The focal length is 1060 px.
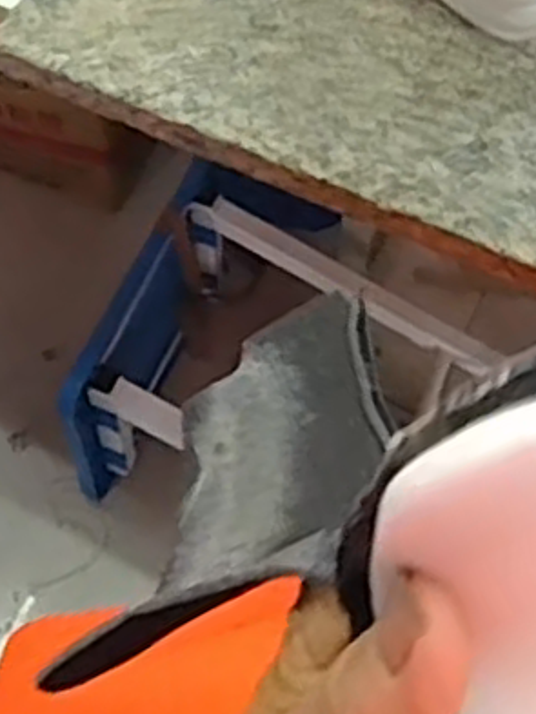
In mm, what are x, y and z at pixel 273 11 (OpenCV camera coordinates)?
(3, -171, 508)

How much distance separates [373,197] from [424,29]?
10.0cm

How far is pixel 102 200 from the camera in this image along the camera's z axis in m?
1.265

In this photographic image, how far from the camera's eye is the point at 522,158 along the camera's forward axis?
0.477 m

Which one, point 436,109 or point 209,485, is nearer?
point 209,485

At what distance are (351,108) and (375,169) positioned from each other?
0.035 meters

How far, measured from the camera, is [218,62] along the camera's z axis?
0.494m

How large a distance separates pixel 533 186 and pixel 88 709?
363 millimetres

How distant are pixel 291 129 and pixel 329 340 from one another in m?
0.185

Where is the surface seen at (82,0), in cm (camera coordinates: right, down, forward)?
(-9.3, -17.7, 50.8)

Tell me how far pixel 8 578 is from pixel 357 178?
780 mm

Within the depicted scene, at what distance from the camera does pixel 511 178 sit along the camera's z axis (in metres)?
0.472

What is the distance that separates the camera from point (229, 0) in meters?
0.509

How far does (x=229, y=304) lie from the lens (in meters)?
1.235

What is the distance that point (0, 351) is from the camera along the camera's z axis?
4.065 feet

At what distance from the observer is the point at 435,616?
0.171m

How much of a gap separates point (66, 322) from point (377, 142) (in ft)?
2.638

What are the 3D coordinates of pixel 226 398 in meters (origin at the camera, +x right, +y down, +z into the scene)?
(-0.013, 0.012, 0.332)

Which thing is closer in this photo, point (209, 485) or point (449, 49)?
point (209, 485)

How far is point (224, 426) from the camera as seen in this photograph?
32.8 cm
